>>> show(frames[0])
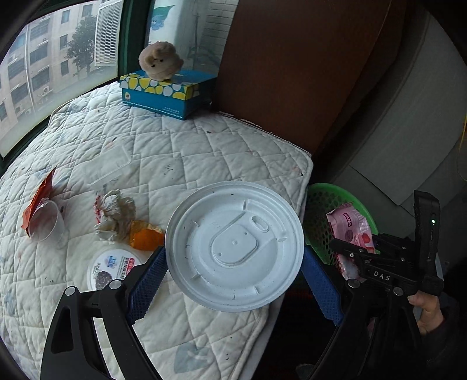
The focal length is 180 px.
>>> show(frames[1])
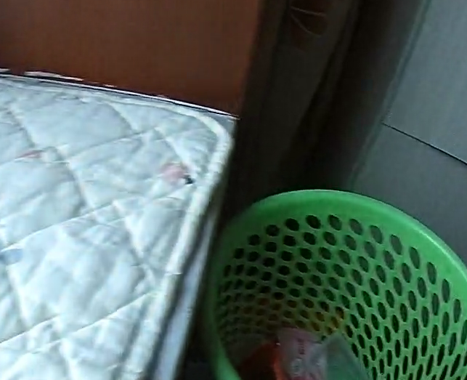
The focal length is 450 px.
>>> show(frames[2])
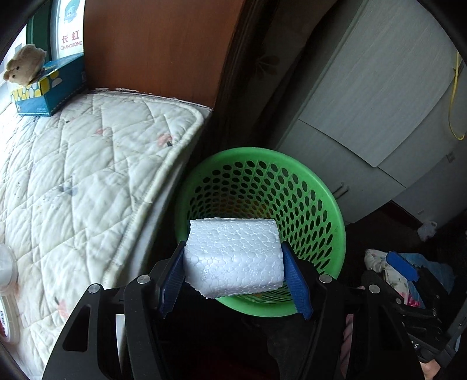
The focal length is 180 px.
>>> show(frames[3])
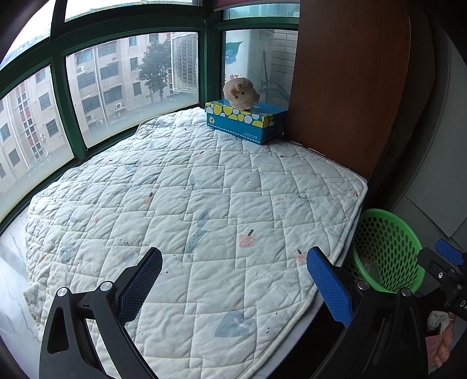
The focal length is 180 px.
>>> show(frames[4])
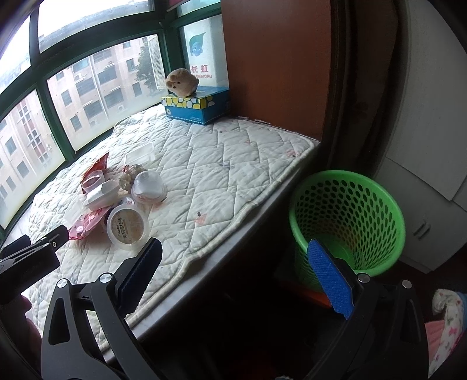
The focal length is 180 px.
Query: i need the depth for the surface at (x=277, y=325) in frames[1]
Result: Relative to the camera, the surface at (x=277, y=325) in frames[1] sits at a depth of 513 mm.
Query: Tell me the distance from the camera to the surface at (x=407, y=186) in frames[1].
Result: The depth of the surface at (x=407, y=186) in frames[1] is 693 mm.
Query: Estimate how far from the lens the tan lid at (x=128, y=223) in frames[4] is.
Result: The camera is separated from the tan lid at (x=128, y=223) in frames[4] by 242 mm.
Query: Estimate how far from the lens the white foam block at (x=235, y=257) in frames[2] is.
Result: As far as I can tell, the white foam block at (x=235, y=257) in frames[2] is 103 mm from the camera.
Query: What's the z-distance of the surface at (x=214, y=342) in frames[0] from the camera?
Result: The surface at (x=214, y=342) in frames[0] has a depth from the camera of 157 mm.
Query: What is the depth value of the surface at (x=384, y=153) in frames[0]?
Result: Relative to the camera, the surface at (x=384, y=153) in frames[0] sits at a depth of 490 mm.
